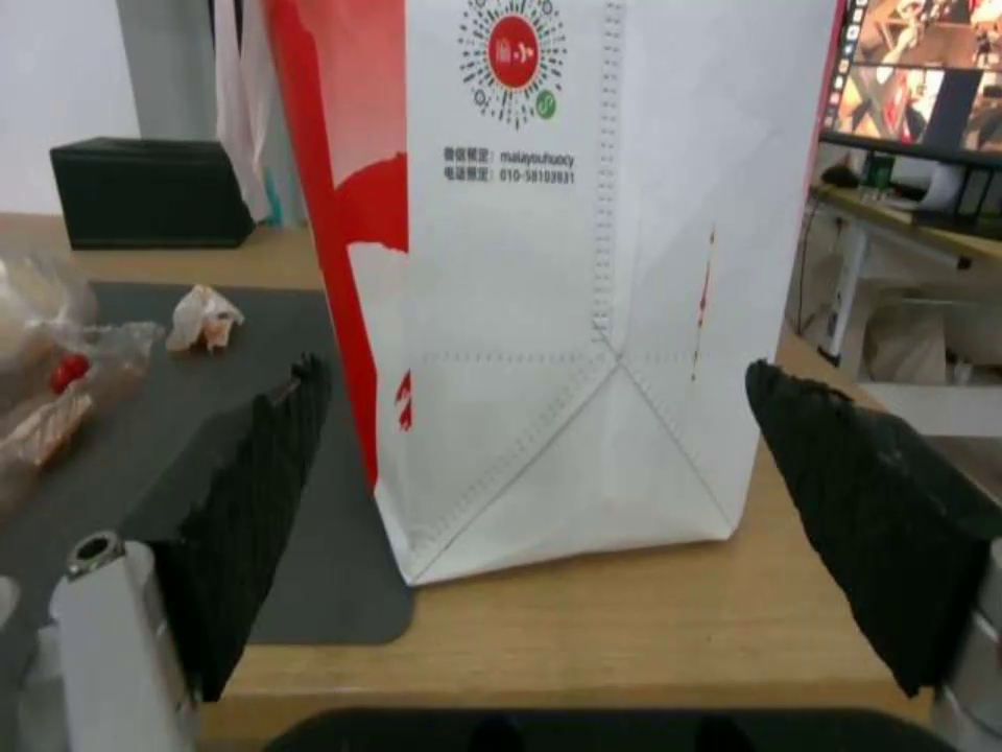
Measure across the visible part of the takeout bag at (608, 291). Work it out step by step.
Actual size ≈ 23.4 cm
Edge pixels: (327, 291), (785, 291)
Apparent size = 785 − 327 = 458 px
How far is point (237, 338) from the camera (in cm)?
48.2
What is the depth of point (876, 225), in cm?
110.1
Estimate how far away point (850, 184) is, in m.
1.276
